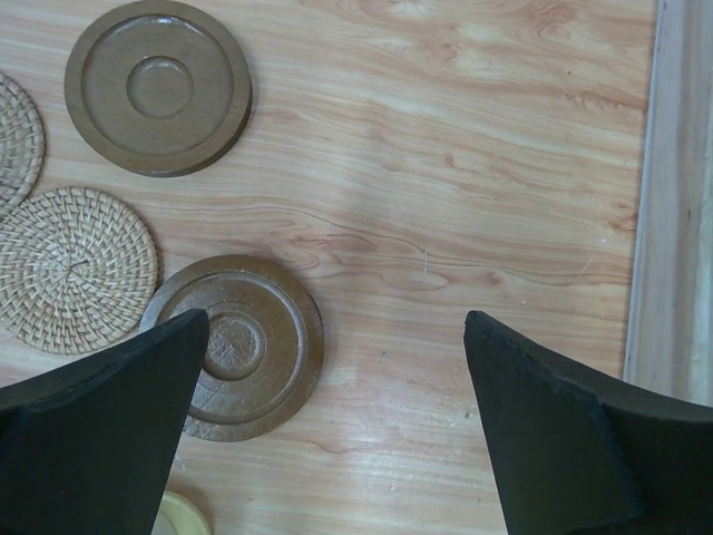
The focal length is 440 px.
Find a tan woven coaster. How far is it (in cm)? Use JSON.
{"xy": [78, 253], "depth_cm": 25.9}
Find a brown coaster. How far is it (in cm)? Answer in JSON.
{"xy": [159, 89], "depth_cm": 26.5}
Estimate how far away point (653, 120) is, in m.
0.30
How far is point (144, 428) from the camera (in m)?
0.10
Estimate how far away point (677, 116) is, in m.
0.28
